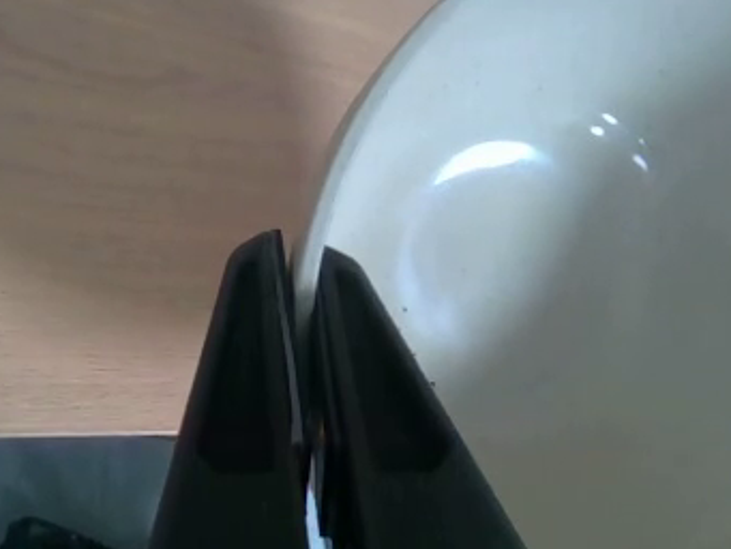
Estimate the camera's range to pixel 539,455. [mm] 170
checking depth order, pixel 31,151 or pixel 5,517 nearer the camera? pixel 31,151
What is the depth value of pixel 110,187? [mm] 187
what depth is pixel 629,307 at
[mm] 179
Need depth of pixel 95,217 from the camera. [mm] 183
